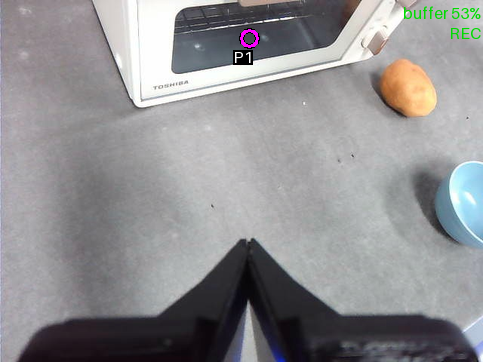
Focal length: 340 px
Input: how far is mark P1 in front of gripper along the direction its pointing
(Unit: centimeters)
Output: 42.0 centimeters
